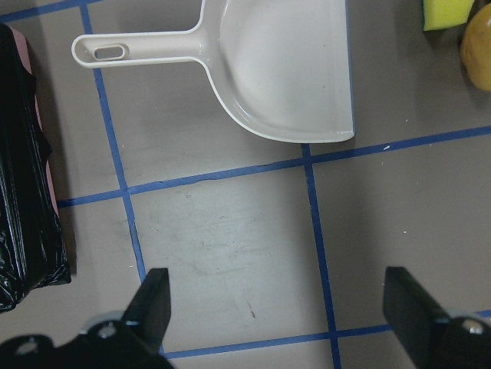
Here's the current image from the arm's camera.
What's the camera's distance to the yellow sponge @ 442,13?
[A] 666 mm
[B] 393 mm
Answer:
B
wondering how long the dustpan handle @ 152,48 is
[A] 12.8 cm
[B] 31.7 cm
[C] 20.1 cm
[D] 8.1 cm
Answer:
A
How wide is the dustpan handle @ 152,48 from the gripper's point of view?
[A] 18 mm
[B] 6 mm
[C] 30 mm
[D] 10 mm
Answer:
C
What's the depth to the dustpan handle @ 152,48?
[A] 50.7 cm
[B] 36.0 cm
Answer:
B
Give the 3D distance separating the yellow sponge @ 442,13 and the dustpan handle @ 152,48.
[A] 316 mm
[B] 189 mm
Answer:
A
